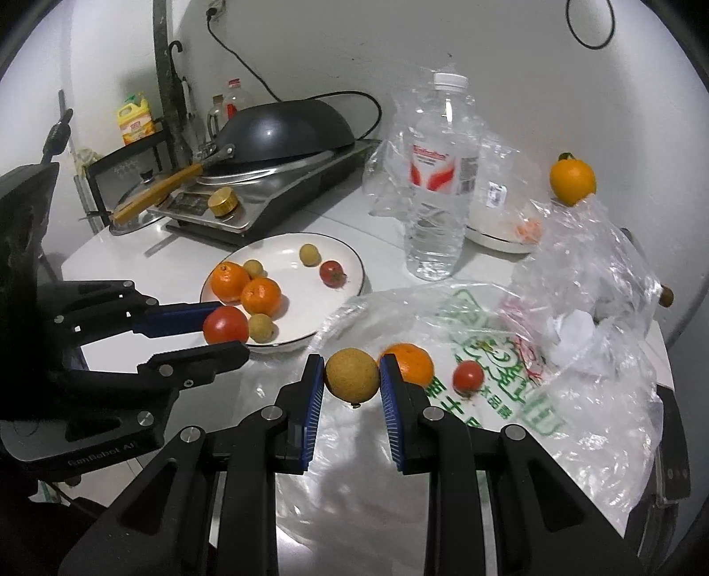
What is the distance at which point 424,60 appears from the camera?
40.6cm

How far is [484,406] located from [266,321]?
0.20m

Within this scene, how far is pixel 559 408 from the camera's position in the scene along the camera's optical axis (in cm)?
16.7

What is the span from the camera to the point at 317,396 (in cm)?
9.8

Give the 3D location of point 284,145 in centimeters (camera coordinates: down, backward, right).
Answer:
(-24.6, -41.1, -11.4)

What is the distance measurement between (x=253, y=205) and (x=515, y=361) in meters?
0.35

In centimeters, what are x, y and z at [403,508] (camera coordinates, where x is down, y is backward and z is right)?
(14.8, -13.8, 3.6)

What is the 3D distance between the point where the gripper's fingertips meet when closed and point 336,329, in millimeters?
73

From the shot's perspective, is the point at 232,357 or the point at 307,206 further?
the point at 307,206

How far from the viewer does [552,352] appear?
0.590ft

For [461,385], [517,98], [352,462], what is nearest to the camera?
[352,462]

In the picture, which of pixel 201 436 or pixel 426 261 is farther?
pixel 426 261

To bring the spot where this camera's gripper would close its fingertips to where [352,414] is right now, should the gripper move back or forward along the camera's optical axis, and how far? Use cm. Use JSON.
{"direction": "forward", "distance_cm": 6.8}

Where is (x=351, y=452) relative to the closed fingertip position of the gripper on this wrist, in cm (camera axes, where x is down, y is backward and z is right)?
(8.2, -4.4, 0.0)

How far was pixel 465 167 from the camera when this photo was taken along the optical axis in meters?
0.22

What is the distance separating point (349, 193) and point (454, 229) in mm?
298

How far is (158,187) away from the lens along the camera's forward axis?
13.96 inches

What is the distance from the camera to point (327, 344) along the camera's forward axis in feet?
0.65

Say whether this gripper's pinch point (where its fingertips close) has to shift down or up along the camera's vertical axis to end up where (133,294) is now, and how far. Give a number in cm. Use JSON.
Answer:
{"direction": "up", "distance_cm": 3.3}

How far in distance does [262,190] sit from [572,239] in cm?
37.0

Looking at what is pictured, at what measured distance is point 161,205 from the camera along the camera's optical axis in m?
0.40

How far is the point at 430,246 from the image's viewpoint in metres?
0.28

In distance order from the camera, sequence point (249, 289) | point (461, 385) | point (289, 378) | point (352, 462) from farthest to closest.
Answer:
point (249, 289), point (289, 378), point (461, 385), point (352, 462)

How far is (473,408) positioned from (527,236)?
9.30 inches

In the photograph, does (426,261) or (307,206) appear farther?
(307,206)

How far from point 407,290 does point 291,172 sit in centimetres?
27.1

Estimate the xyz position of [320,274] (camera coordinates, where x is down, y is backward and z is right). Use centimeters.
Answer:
(-1.7, -29.3, -3.2)
